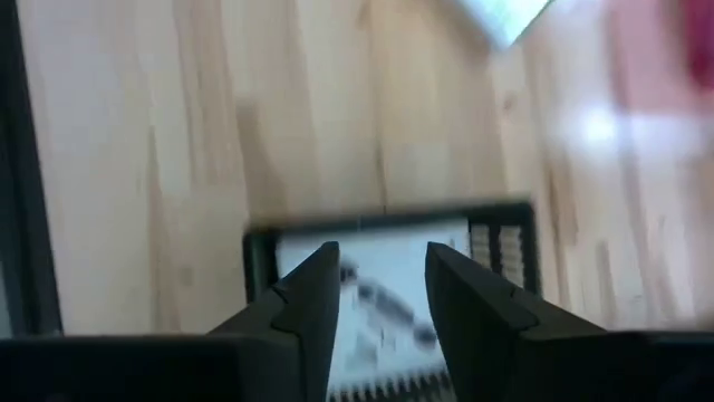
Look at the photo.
1. From where the camera stands, is the spot at x=565, y=248 or the spot at x=34, y=310 closer?
The spot at x=34, y=310
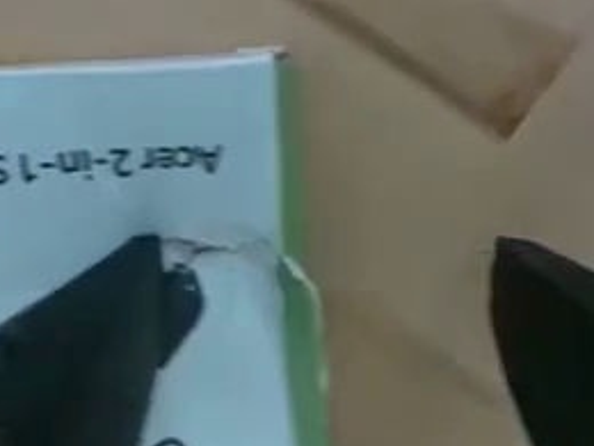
2. From where the camera stands, is the spot at x=373, y=353 or the spot at x=69, y=389 closer?
The spot at x=69, y=389
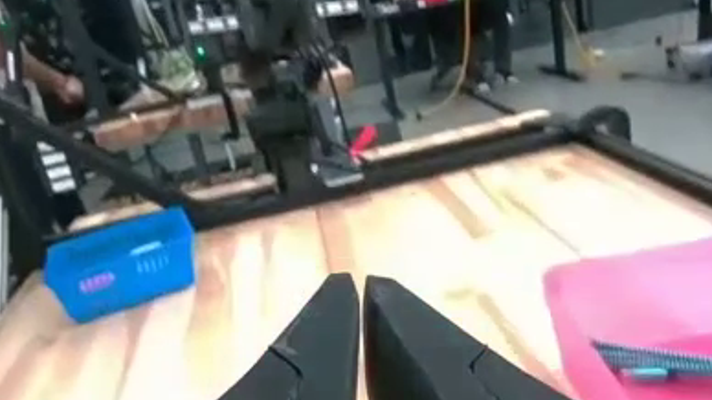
3. From where the camera stands, is the spot at x=127, y=105 or the spot at x=432, y=55 closer?
The spot at x=127, y=105
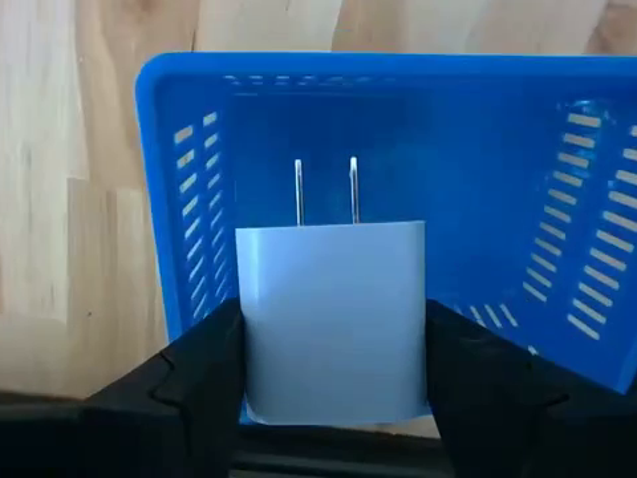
4. From where the camera stands, is the blue bin located at x=608, y=199 or the white charger located at x=331, y=319 closer?
The white charger
